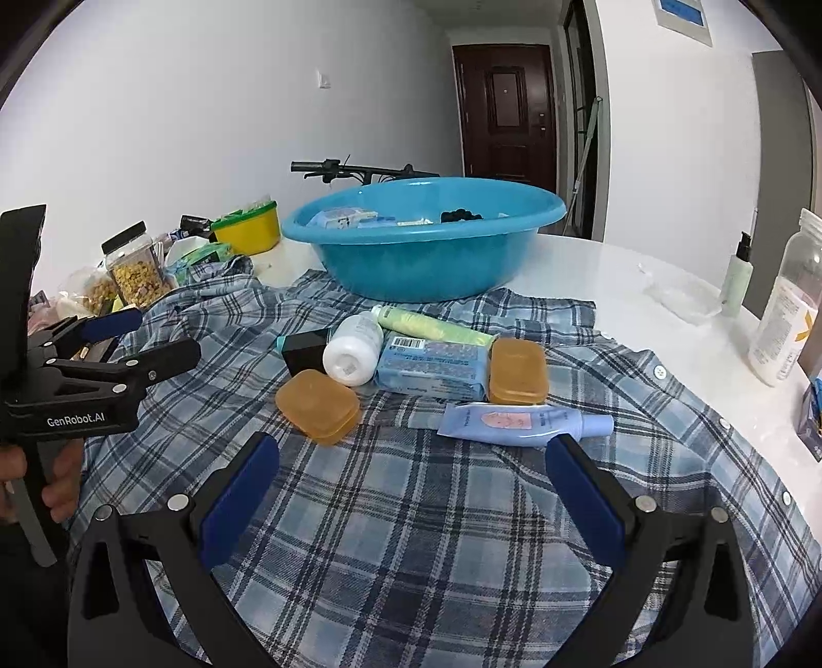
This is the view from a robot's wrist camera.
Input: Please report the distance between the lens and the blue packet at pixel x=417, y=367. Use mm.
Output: approximately 215 mm
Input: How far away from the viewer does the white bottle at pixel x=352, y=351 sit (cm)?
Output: approximately 21.1 cm
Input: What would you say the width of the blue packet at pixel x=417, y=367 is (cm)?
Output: approximately 4.2 cm
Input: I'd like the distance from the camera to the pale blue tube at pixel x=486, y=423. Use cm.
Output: approximately 18.5 cm
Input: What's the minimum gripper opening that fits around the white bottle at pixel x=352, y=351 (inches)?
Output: approximately 1.4 in
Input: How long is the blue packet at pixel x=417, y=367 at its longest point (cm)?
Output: approximately 7.6 cm
